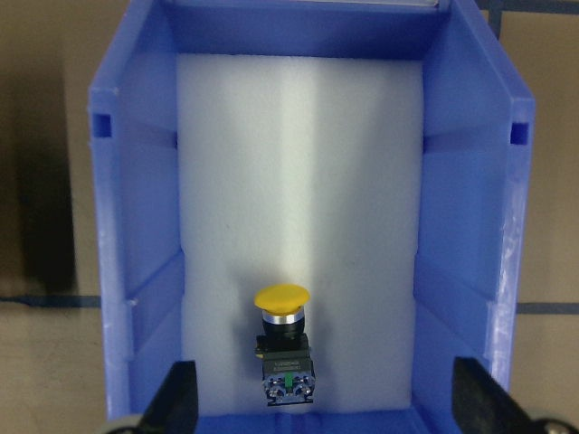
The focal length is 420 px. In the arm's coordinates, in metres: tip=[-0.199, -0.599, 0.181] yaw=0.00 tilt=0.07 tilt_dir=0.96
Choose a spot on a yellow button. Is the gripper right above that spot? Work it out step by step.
Yellow button: at (282, 298)
Going straight down, the gripper lands at: (301, 289)
Offset right in the image ≈ -0.013 m
Offset up in the image ≈ -0.005 m
Image right, in the arm's axes = (cos(yaw), sin(yaw)) = (cos(0.00), sin(0.00)) = (1.000, 0.000)
Image up, in the arm's axes = (-sin(yaw), cos(yaw)) = (0.000, 1.000)
Move = offset right * image right + offset up * image up = -0.013 * (1.000, 0.000) + (-0.005) * (0.000, 1.000) = (-0.013, -0.005) m
Goal = tip + move = (-0.199, -0.599) + (-0.013, -0.005) = (-0.212, -0.604) m
Distance to move = sqrt((-0.013)^2 + (-0.005)^2) = 0.014 m
Lined up (within 0.02 m)? 0.014 < 0.02, so yes
